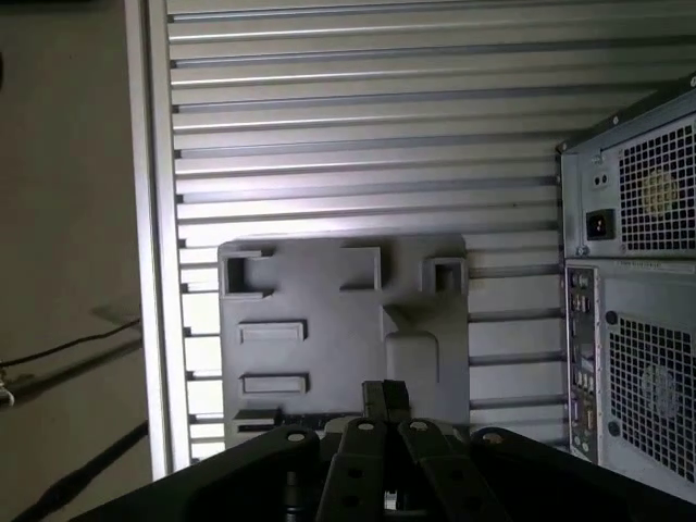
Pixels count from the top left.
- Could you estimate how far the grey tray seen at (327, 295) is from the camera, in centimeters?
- 37.5 centimeters
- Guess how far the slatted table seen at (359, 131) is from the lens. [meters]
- 0.379 meters
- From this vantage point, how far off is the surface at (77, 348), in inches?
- 46.5 inches
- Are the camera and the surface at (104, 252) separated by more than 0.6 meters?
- yes
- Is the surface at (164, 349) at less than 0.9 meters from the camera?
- yes
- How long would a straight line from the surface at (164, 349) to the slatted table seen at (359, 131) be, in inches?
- 10.3 inches
